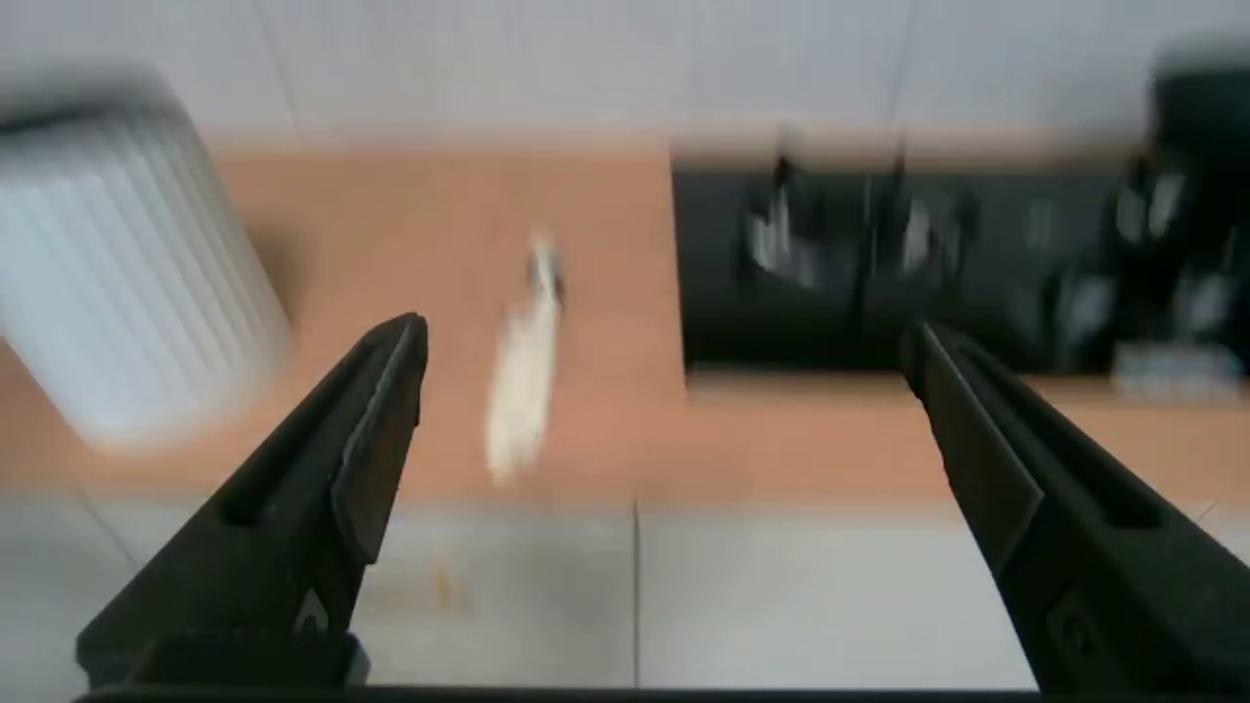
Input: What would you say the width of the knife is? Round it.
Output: roughly 5cm
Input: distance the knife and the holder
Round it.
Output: roughly 26cm
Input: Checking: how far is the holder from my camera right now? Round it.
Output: roughly 38cm
